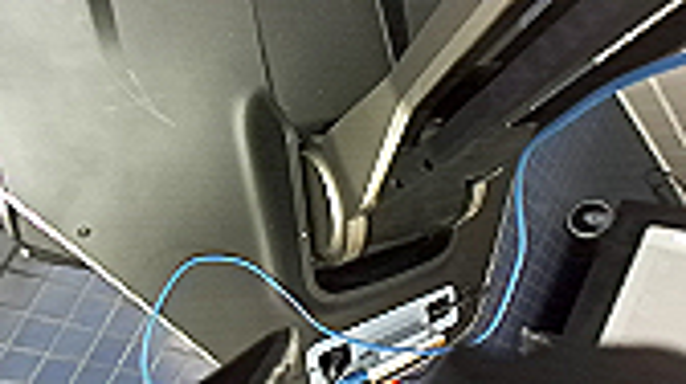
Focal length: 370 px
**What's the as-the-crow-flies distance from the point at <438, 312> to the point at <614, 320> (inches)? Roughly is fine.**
31 in.

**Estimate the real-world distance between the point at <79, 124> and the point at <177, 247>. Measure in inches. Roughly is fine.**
5 in.

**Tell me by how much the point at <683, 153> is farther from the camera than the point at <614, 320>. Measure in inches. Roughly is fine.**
17 in.

